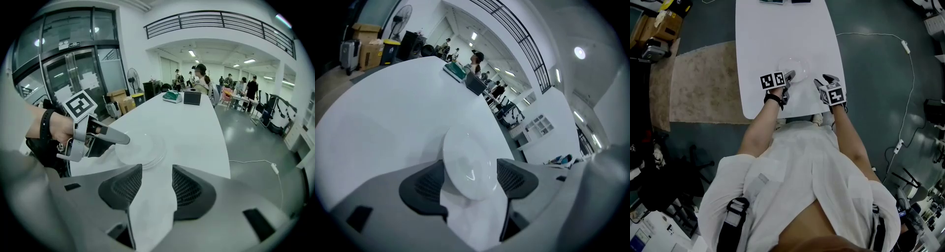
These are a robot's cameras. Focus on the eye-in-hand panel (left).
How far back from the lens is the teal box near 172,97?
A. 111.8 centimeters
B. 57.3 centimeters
B.
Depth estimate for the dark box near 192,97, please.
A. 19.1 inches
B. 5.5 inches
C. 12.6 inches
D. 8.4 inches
A.
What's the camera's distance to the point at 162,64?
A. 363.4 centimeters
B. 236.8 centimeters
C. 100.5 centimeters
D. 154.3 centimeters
A.
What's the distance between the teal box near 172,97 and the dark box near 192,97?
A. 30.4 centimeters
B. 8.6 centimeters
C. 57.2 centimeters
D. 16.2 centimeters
D.
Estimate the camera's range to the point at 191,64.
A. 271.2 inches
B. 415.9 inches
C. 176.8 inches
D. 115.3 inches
C.
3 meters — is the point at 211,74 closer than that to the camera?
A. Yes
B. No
B.
